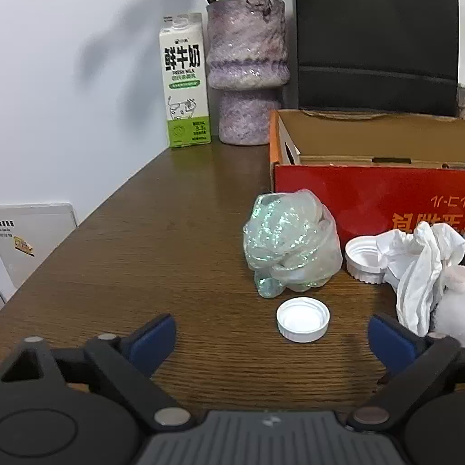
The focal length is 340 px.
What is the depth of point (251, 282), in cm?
23.8
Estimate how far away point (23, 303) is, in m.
0.215
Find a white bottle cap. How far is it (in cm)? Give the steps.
Location: (303, 319)
Endpoints: (277, 320), (329, 320)
Size in the image = 329 - 277 = 52 px
Physical size ≈ 3.0 cm
Distance = focal length × physical size / size in the image = 340 × 3.0 / 52 = 19.6 cm
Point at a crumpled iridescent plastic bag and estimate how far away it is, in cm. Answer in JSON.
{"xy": [292, 243], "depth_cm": 19.6}
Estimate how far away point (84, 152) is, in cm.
70.0
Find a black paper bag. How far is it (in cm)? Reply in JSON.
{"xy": [376, 34], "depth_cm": 43.8}
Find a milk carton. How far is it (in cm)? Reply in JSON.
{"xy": [185, 82], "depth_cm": 51.4}
